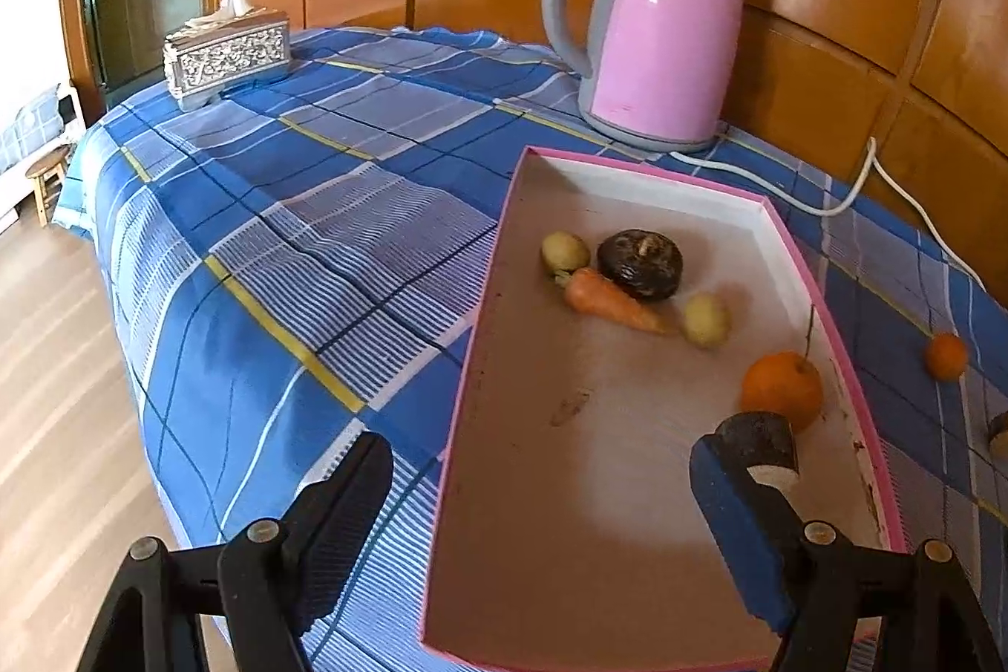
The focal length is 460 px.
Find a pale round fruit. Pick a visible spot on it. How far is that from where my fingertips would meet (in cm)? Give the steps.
Where the fingertips would meet: at (538, 431), depth ≈ 13.1 cm
Pale round fruit: at (706, 315), depth ≈ 21.6 cm
Ahead = object depth - fingertip depth = 21.6 - 13.1 = 8.5 cm
Right of the fingertips ≈ 8.3 cm
Down from the fingertips ≈ -3.3 cm
Straight-line distance = sqrt(ahead^2 + right^2 + down^2) = sqrt(8.5^2 + 8.3^2 + (-3.3)^2) = 12.3 cm
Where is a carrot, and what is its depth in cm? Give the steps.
Location: (590, 292)
Opposite edges: (559, 273), (646, 331)
Size in the image = sqrt((646 - 559)^2 + (331 - 273)^2) = 105 px
Actual size ≈ 5.2 cm
Distance from the camera = focal length * actual size / size in the image = 460 * 5.2 / 105 = 22.8 cm
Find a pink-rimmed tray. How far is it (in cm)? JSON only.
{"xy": [578, 560], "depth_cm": 14.5}
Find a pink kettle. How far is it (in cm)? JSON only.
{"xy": [656, 64], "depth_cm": 33.9}
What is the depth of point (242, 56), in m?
0.41
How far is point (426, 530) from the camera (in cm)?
15.1
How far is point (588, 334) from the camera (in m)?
0.22
